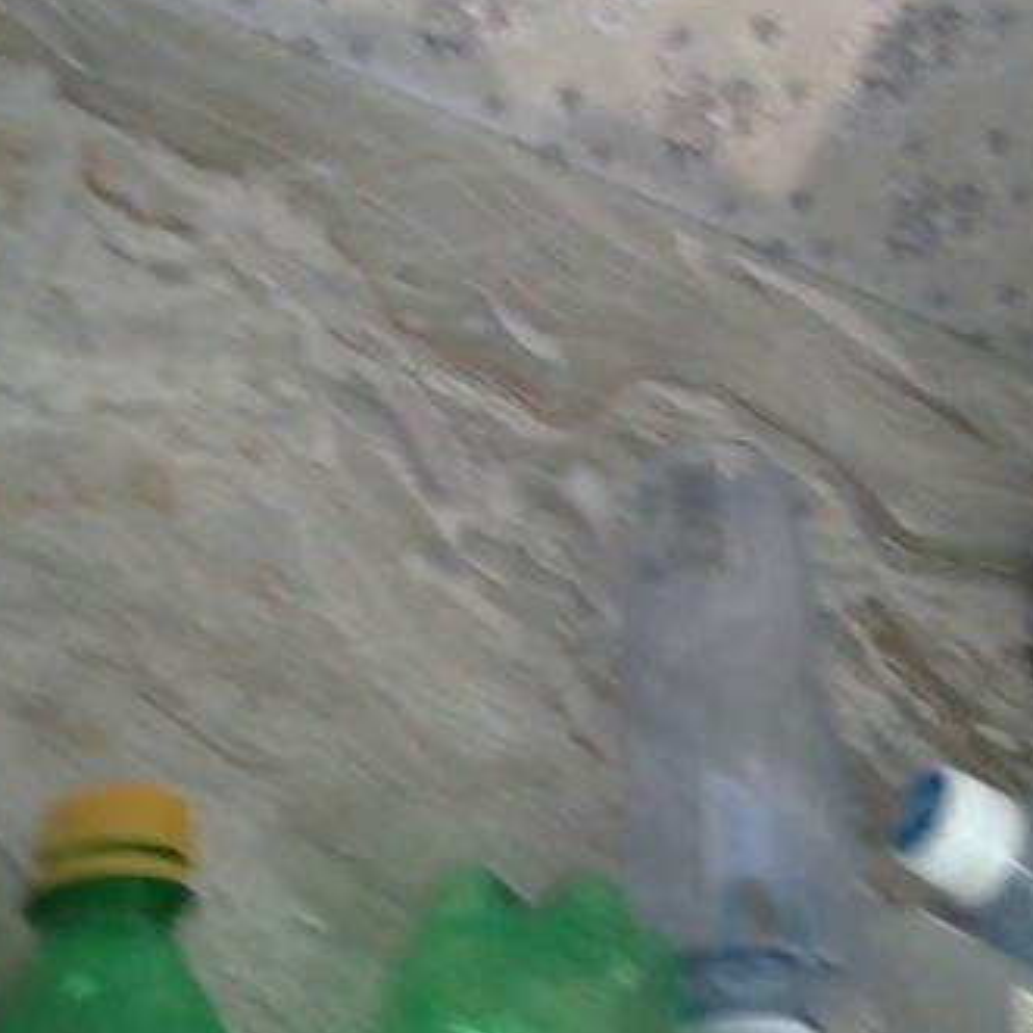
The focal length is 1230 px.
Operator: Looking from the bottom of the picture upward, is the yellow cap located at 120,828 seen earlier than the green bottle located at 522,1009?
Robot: no
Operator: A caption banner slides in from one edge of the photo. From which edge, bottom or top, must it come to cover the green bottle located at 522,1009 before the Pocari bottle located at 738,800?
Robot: bottom
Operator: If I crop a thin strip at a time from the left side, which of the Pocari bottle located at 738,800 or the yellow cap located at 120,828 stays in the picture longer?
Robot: the Pocari bottle
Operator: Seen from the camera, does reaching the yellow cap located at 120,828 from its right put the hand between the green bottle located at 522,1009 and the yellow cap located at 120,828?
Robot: yes
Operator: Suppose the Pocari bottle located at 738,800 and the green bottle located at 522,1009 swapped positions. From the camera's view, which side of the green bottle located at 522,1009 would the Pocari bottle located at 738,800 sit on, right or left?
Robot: left
